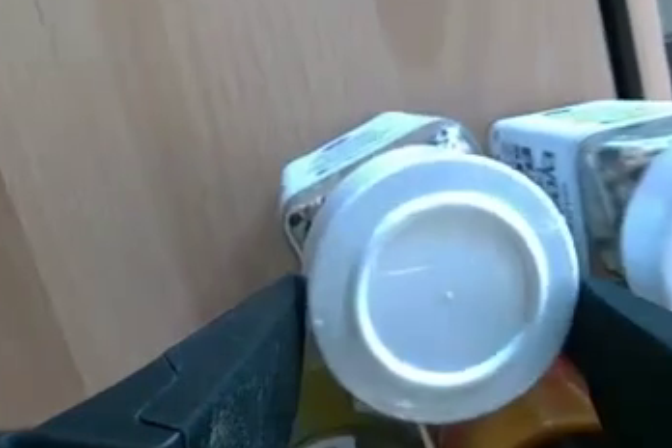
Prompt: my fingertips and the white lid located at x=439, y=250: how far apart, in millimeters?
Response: roughly 15 millimeters

